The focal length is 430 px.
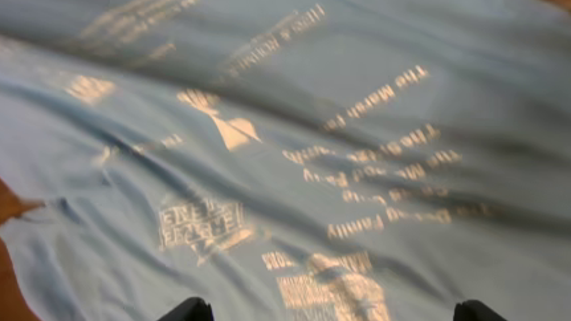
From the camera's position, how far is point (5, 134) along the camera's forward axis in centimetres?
39.2

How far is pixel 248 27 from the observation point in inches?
10.60

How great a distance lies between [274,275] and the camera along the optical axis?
12.32 inches

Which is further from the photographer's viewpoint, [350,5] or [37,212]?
[37,212]

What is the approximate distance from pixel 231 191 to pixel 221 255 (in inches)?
2.11

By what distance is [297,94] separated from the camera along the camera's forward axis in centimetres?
26.8

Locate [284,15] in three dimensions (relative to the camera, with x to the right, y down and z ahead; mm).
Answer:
(0, -86, 257)

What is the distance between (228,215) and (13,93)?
8.32 inches

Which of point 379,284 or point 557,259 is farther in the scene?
point 379,284

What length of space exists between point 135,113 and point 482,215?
0.248m

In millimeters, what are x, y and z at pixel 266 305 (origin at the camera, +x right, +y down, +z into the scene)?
(-13, 109, 325)

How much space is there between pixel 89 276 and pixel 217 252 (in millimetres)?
149

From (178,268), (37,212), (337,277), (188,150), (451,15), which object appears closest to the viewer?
(451,15)

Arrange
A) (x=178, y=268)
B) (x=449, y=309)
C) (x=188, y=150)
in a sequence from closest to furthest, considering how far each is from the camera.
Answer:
(x=449, y=309) → (x=188, y=150) → (x=178, y=268)

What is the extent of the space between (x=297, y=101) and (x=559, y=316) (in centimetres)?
20.3

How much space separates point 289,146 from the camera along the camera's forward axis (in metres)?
0.280

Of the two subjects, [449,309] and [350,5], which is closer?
[350,5]

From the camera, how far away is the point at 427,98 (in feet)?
0.769

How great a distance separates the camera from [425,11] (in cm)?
22.2

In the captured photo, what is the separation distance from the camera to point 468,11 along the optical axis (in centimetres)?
21.4

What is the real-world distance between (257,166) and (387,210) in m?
0.091

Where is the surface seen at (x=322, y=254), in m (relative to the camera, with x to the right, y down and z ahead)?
(0.026, 0.063, 0.290)

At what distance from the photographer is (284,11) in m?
0.256
